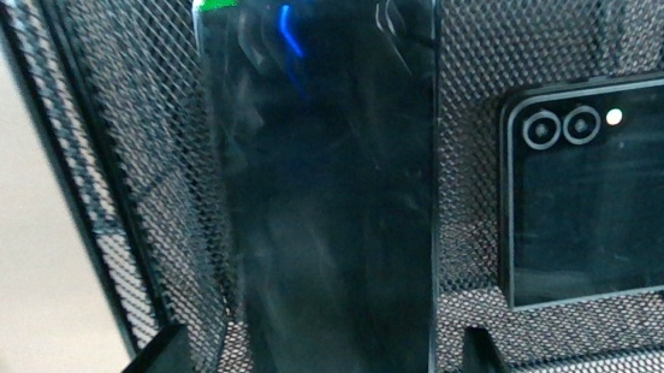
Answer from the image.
Operator: What's the spacing between the jaw tips and the small squarish black phone near (x=605, y=195), in centimeters?
Robot: 10.8
Operator: What's the spacing between the jaw tips and the long slim black phone near (x=316, y=185), in centimeters?
Robot: 5.4
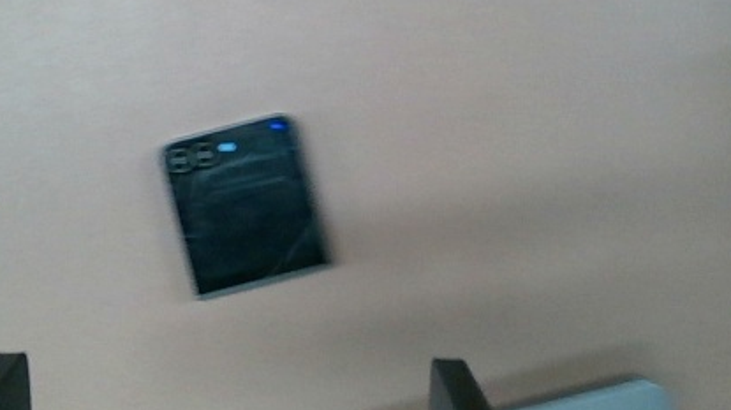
Operator: What's the spacing between the jaw tips and the small squarish black phone, in centimeters?
Robot: 19.4
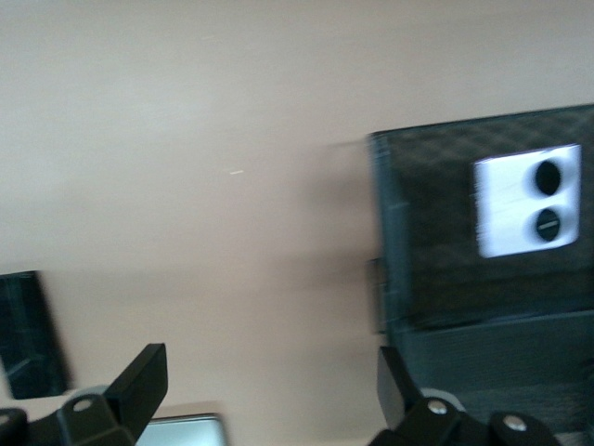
Operator: What's the spacing between the jaw tips and the lilac-white phone near (x=529, y=199), in centimeters?
Robot: 34.1
